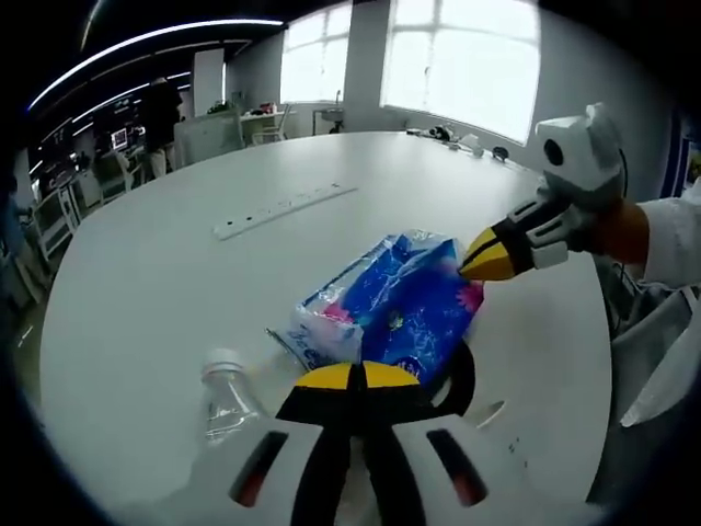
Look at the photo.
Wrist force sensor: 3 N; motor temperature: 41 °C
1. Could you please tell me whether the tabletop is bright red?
No, it is white.
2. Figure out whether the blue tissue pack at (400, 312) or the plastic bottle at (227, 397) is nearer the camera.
the plastic bottle
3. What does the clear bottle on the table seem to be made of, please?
It seems to be made of clear plastic.
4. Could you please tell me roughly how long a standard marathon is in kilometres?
About 42 kilometres
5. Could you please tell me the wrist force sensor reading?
3 N
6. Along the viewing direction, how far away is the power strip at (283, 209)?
37.0 centimeters, roughly.
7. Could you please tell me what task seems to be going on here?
Handling a blue plastic package
